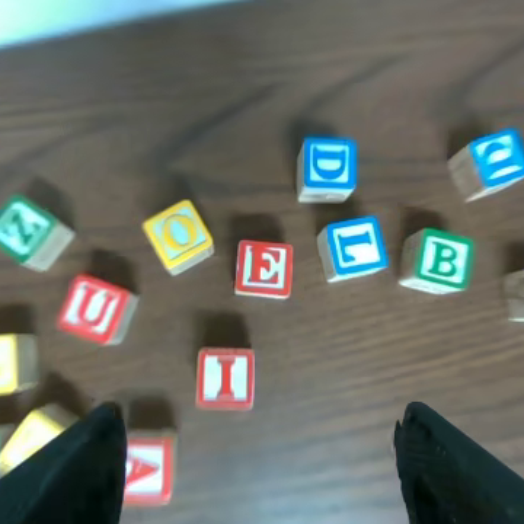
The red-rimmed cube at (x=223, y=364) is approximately twenty-nine millimetres in width.
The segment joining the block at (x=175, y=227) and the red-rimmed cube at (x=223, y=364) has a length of seventy-eight millimetres.
